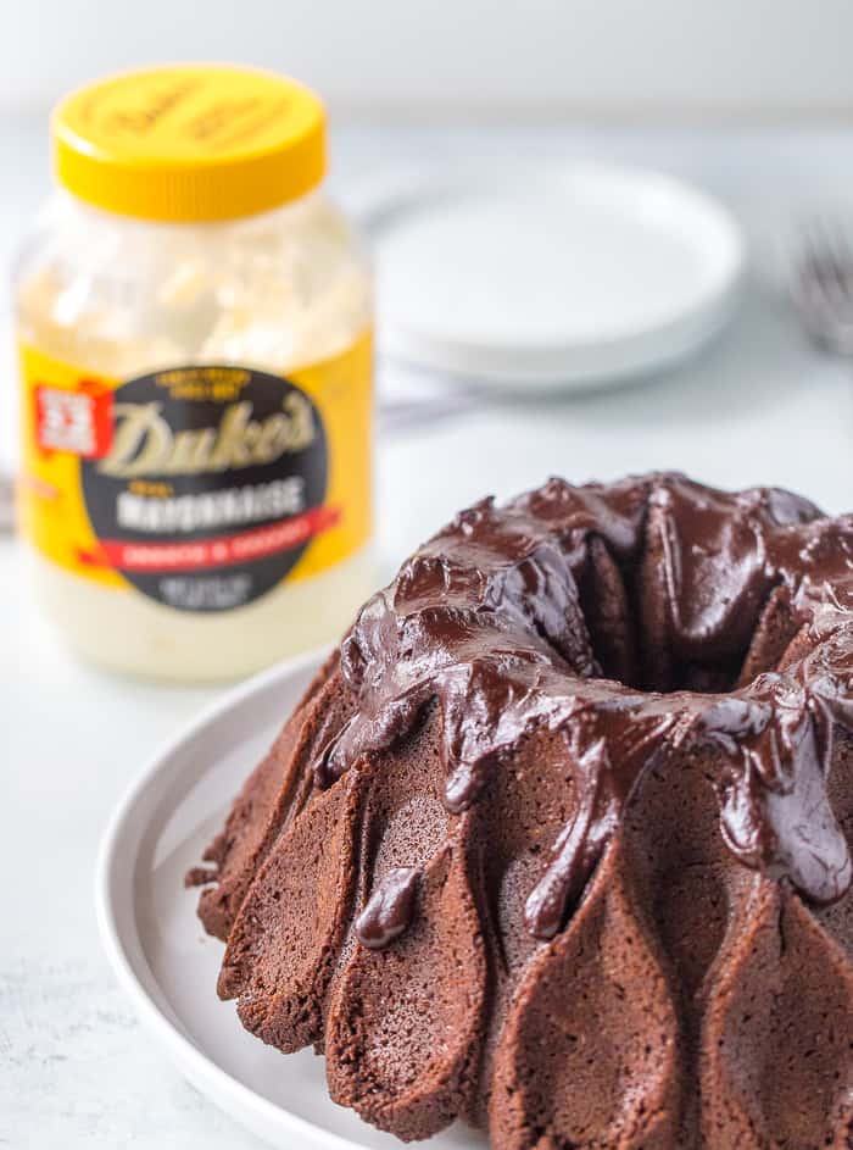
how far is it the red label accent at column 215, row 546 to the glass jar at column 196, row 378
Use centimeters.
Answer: 5.6
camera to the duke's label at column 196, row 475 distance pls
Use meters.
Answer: 0.809
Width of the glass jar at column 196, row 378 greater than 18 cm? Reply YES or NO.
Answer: NO.
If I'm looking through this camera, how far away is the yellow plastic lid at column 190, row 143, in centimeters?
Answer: 78.5
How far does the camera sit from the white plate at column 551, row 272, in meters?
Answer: 1.073
